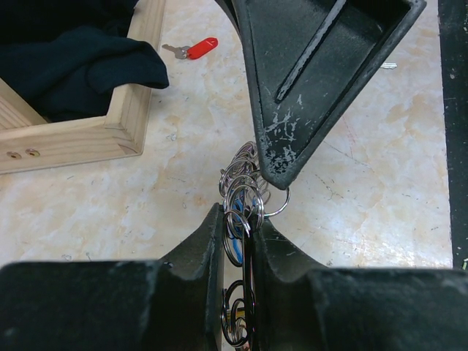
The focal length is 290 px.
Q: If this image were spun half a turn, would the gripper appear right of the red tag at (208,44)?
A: no
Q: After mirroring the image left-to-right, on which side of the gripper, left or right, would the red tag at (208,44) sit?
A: right
